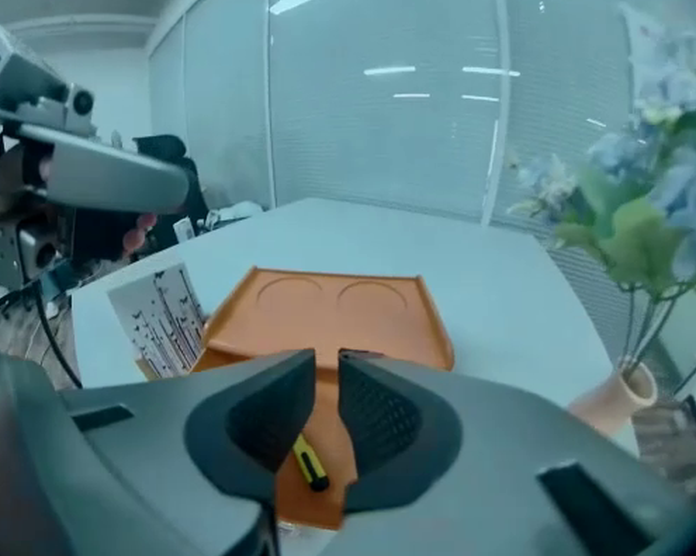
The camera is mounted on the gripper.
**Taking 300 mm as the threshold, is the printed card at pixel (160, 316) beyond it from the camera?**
nope

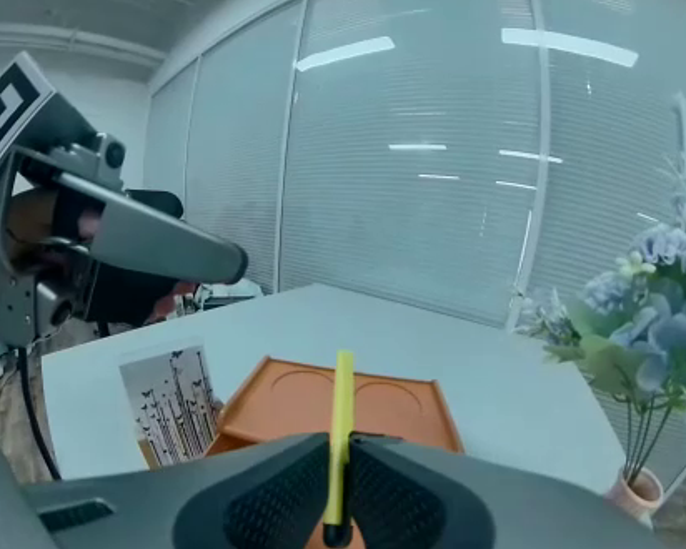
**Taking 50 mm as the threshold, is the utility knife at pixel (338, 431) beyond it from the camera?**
yep

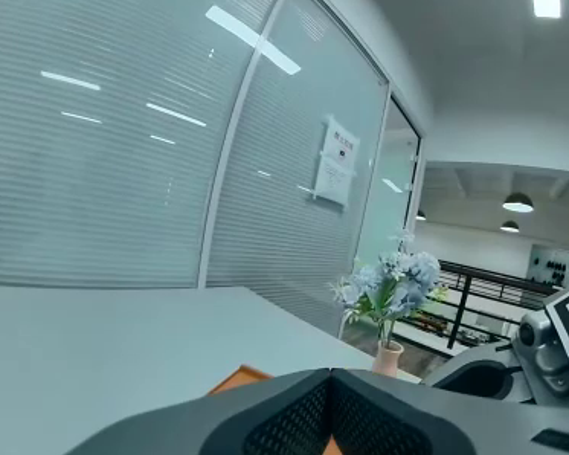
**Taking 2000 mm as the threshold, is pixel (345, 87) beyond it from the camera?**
nope

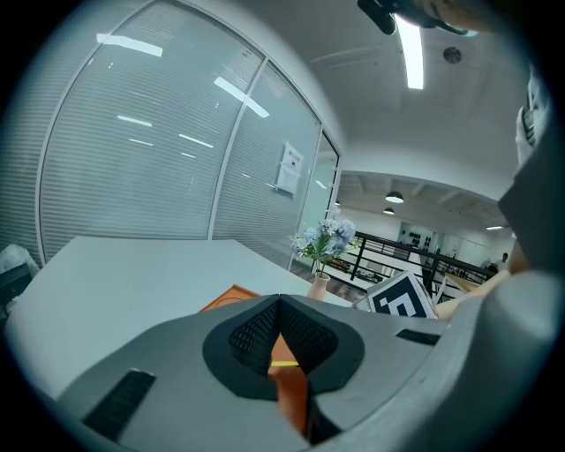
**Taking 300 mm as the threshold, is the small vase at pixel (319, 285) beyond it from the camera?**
yep

